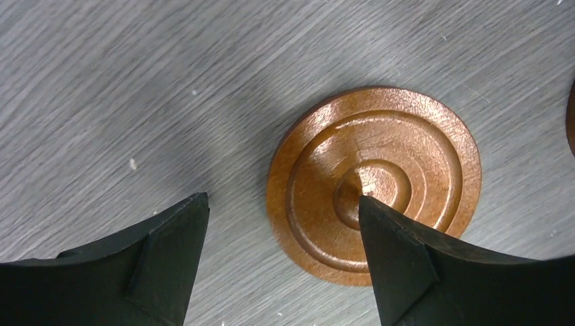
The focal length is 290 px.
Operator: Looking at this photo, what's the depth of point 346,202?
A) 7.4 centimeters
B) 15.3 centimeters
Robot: B
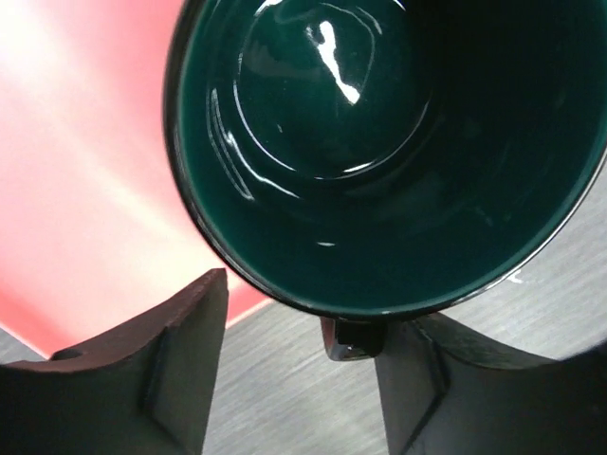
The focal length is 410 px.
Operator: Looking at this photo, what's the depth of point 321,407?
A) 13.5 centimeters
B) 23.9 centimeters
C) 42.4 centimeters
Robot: B
